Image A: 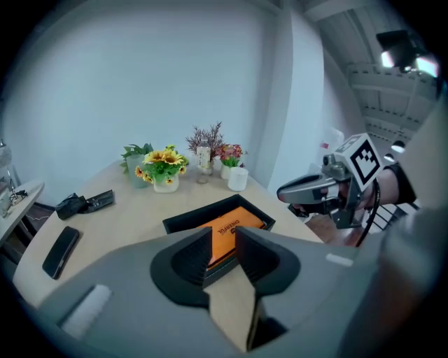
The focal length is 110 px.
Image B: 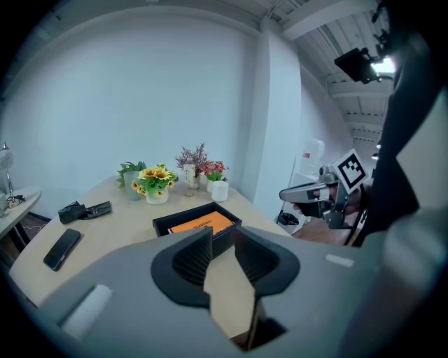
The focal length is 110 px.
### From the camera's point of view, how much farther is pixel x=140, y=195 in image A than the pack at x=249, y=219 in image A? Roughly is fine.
Roughly 13 centimetres

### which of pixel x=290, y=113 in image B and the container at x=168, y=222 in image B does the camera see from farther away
Pixel x=290, y=113 in image B

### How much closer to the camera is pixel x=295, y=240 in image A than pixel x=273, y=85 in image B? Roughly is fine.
72 centimetres

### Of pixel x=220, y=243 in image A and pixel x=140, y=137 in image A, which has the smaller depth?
Pixel x=220, y=243 in image A

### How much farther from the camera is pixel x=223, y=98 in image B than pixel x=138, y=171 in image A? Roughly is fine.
61 centimetres

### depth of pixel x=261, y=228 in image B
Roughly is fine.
Roughly 37 centimetres

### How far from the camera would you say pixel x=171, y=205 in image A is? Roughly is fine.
Roughly 34 centimetres

